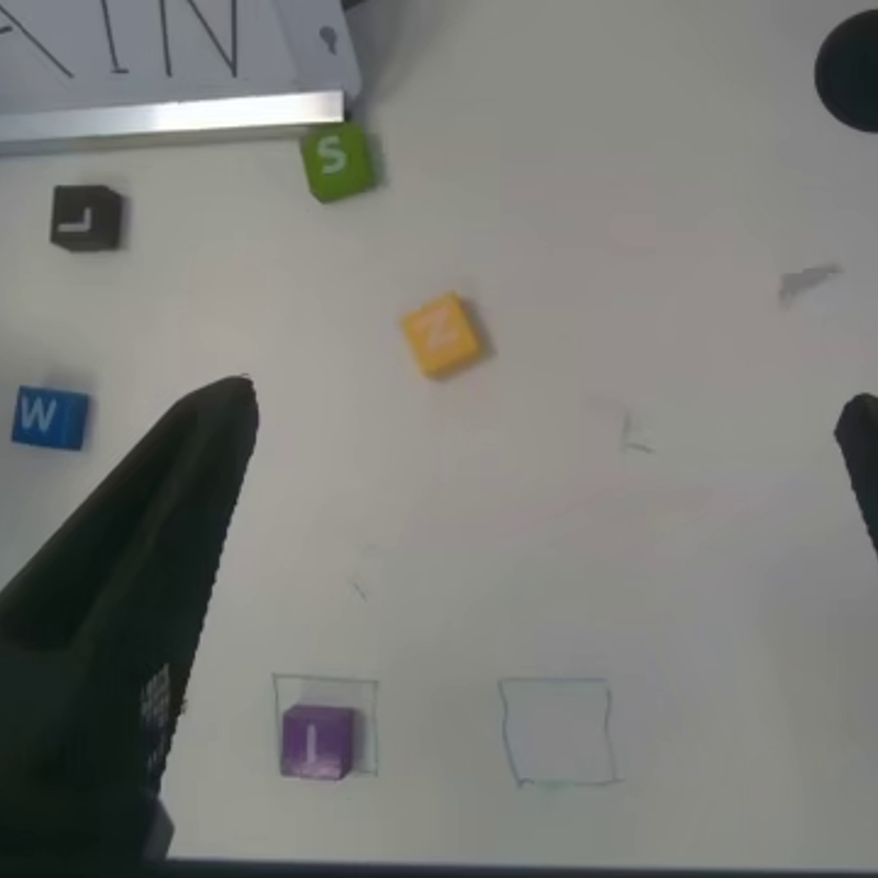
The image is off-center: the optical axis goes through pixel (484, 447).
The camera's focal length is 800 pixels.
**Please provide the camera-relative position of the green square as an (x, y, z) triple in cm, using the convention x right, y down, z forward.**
-7.1, -14.3, 37.8

